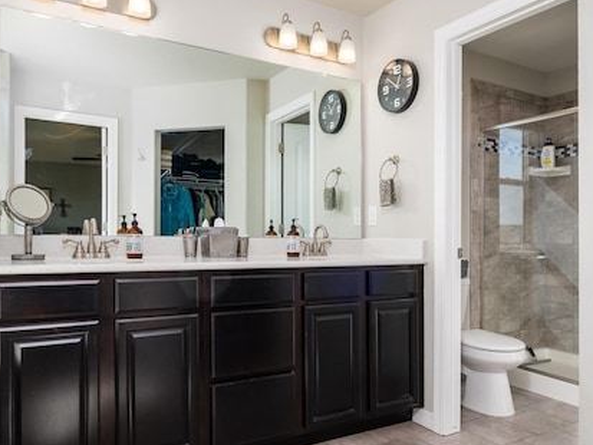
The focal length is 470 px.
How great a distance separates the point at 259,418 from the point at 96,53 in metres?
1.98

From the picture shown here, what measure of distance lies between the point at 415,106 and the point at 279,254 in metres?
1.19

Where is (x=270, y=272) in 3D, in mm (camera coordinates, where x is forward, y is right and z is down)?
(2216, -122, 237)

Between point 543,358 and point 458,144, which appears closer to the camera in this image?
point 458,144

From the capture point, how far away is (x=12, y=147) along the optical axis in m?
2.21

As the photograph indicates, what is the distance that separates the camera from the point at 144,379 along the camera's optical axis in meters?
1.90

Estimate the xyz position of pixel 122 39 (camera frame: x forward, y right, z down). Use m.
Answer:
(2.48, -0.90, -0.94)

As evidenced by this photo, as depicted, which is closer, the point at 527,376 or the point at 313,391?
the point at 313,391

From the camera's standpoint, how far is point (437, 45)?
8.77 feet

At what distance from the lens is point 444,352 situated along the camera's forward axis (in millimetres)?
2611

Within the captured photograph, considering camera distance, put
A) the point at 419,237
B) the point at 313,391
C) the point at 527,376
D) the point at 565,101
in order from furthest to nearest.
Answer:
the point at 565,101, the point at 527,376, the point at 419,237, the point at 313,391

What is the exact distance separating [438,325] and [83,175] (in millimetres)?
2058

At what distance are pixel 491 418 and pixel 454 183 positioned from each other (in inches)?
57.1

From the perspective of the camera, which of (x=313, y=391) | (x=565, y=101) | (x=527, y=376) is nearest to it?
(x=313, y=391)

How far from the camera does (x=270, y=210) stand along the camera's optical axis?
9.43 ft

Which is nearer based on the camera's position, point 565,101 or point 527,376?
point 527,376

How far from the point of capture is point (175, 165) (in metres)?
2.65

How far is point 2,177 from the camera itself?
214 cm

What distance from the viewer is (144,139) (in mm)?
2570

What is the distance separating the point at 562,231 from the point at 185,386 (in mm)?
3241

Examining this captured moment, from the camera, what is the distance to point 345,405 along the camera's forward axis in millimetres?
2394

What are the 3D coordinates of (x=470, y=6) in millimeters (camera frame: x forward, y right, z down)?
(2510, 907, -1123)

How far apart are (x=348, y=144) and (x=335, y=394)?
1.61 metres
